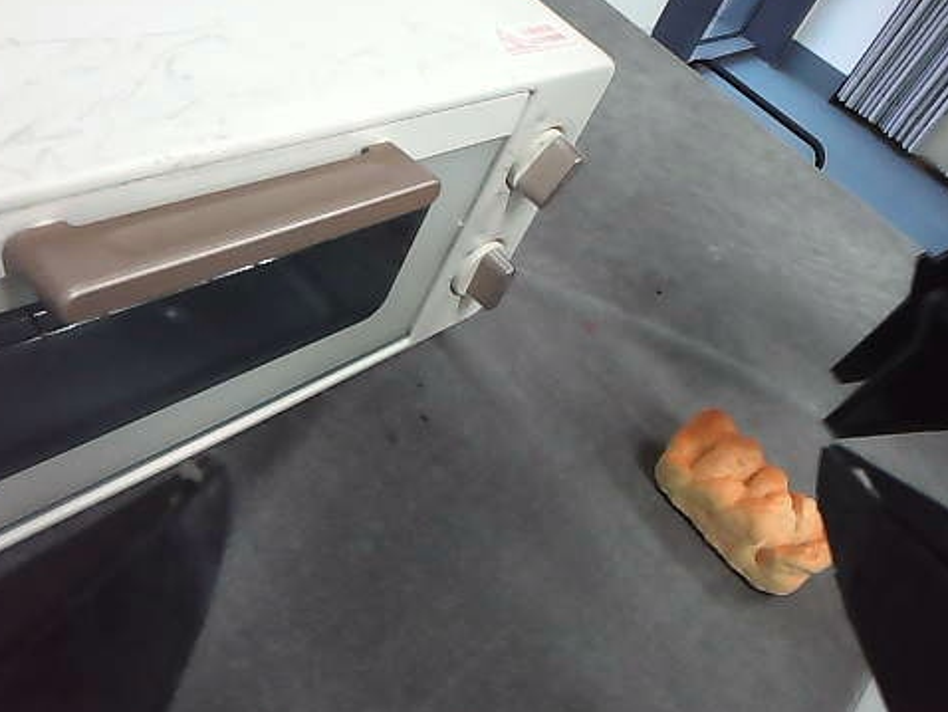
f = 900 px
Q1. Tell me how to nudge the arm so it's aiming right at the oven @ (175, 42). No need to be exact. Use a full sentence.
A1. To line the gripper up with the oven @ (175, 42), it should move 11 cm to the left and 4 cm up.

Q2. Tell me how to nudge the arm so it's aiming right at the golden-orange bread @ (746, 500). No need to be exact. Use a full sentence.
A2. To line the gripper up with the golden-orange bread @ (746, 500), it should move 11 cm to the right and 21 cm down.

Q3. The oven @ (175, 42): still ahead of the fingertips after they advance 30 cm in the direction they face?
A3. no

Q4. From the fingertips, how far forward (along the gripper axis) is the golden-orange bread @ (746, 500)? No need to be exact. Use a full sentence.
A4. In the pointing direction, the distance still to close between the jaws and the golden-orange bread @ (746, 500) is 30 cm.

